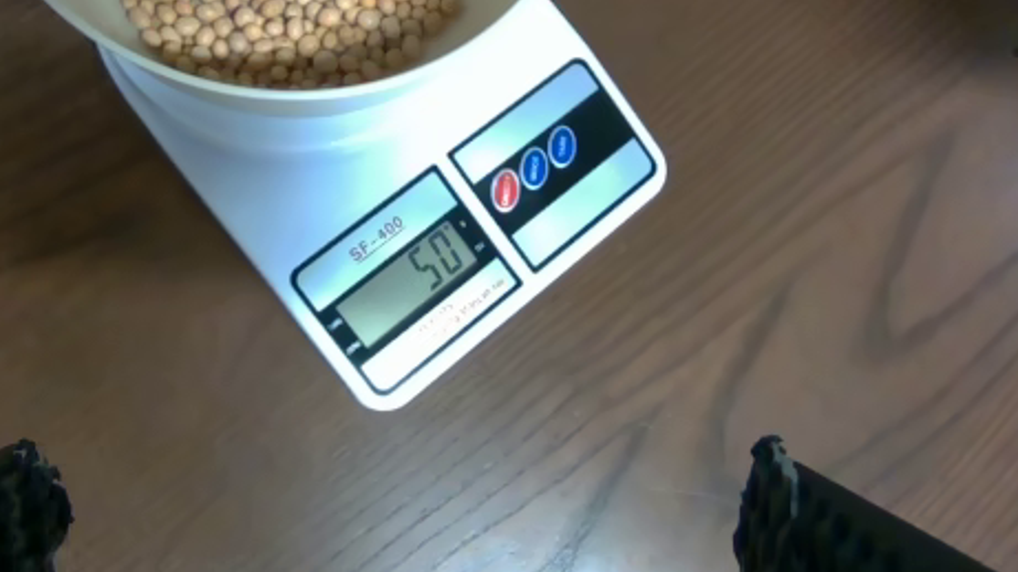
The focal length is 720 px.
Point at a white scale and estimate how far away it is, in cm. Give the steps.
Location: (414, 208)
Endpoints: (237, 241), (549, 1)
Apparent size = sqrt((549 - 237)^2 + (241 - 1)^2) = 394 px
Actual size ≈ 15.0 cm
Distance from the camera = focal length * actual size / apparent size = 720 * 15.0 / 394 = 27.4 cm
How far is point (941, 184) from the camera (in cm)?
31.5
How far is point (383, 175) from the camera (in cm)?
25.9
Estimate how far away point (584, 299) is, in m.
0.28
